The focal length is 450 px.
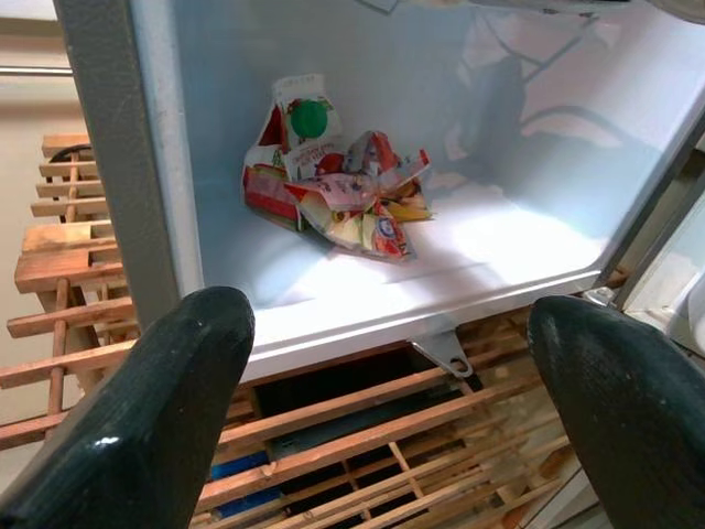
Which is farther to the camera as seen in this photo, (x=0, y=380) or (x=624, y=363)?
(x=0, y=380)

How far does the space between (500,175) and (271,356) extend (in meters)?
0.34

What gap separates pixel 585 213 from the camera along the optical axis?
0.42 m

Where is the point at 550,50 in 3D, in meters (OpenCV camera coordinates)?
(0.185, -0.203, 0.413)

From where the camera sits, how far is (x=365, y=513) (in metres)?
0.46

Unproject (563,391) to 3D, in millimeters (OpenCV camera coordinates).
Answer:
(43, 26, 90)

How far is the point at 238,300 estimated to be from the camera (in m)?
0.10

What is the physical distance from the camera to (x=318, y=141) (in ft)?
1.20

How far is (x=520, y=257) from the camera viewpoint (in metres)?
0.41

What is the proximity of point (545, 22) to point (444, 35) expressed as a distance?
94 mm

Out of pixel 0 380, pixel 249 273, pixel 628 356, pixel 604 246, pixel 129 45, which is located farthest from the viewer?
pixel 604 246

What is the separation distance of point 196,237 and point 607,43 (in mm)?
367

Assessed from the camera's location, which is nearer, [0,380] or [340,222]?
[0,380]

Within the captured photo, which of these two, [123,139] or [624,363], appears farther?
[123,139]

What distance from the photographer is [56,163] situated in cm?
49.8

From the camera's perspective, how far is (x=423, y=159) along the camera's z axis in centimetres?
37.8

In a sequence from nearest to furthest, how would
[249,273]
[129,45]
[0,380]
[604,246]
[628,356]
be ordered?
[628,356] → [129,45] → [0,380] → [249,273] → [604,246]

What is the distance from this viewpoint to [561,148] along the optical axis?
42.6 cm

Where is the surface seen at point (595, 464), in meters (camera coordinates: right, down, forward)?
(0.044, 0.036, 0.080)

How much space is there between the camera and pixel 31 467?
5.5 cm

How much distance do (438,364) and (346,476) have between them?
21.7 cm

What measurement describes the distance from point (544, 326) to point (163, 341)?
76 mm

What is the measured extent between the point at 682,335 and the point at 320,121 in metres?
0.34
